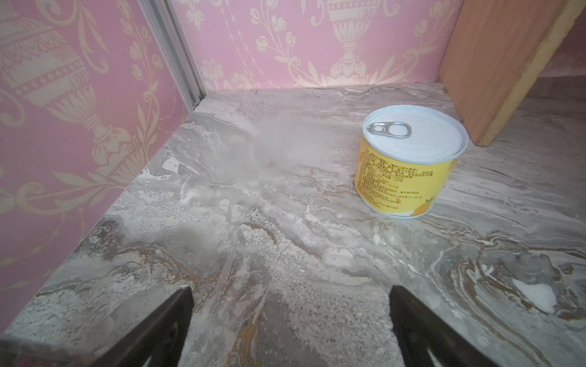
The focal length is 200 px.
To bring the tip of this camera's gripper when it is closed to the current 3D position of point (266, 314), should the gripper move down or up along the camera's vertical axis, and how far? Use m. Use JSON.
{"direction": "down", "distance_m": 0.038}

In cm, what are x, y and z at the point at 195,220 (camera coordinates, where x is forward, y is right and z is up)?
(20.5, -9.5, -3.8)

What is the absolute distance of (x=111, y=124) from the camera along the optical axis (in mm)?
294

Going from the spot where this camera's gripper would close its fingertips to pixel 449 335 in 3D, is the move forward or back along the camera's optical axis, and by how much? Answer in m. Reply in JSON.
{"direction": "back", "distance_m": 0.030}

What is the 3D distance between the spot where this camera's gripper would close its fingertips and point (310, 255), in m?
0.08

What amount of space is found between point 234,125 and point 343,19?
0.792ft

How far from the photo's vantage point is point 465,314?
0.13 metres

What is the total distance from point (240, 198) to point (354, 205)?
0.382 ft

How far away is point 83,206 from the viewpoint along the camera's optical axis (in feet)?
0.86

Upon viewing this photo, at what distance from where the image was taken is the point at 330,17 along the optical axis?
338mm

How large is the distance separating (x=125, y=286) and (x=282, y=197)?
14.9 centimetres

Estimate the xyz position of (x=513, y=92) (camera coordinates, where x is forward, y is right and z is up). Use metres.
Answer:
(0.191, 0.208, 0.076)

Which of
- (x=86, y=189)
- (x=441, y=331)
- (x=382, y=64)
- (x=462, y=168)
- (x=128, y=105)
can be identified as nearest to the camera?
(x=441, y=331)

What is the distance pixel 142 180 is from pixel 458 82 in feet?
1.44

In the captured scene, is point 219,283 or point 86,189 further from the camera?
point 86,189

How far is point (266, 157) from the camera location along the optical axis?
0.26m

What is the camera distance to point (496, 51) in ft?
0.71

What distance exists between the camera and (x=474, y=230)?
6.67 inches

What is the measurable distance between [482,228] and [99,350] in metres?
0.30

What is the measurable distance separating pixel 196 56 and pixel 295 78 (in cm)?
20.1

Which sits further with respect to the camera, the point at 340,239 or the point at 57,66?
the point at 57,66

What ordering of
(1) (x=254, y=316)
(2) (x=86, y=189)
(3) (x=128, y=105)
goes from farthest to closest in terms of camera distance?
(3) (x=128, y=105)
(2) (x=86, y=189)
(1) (x=254, y=316)

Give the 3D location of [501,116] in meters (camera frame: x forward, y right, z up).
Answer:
(0.207, 0.213, 0.060)

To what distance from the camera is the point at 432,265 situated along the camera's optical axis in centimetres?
15.5

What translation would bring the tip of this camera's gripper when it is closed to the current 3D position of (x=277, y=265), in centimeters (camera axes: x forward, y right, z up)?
(7.2, -1.1, -1.4)

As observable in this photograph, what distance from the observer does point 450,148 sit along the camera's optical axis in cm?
14.8

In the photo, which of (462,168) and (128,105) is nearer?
(462,168)
